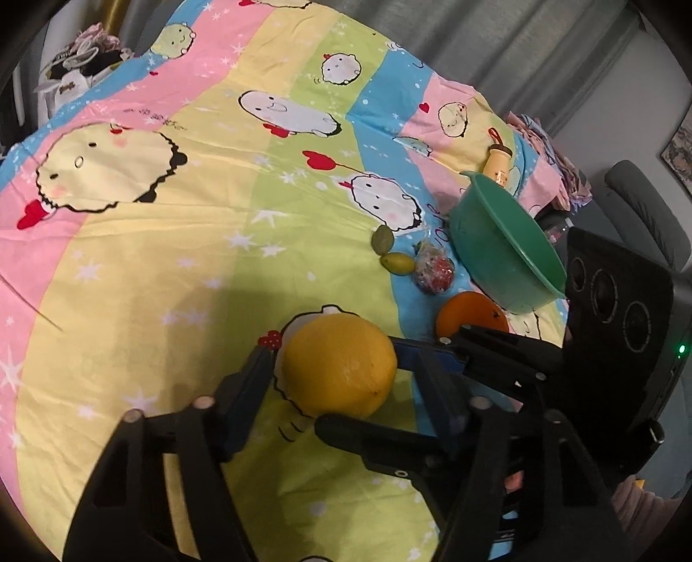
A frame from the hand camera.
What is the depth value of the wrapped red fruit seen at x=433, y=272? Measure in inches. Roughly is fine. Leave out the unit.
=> 8
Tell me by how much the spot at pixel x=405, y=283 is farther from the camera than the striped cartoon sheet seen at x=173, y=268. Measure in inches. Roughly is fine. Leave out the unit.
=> 4
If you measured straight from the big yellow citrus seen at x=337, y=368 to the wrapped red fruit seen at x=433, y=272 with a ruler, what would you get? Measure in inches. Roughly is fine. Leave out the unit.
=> 5
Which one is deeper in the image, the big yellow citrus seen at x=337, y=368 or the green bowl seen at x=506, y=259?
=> green bowl
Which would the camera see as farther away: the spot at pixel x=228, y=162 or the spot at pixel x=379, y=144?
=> spot at pixel x=379, y=144
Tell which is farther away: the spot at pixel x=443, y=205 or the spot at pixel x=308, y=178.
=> spot at pixel x=443, y=205
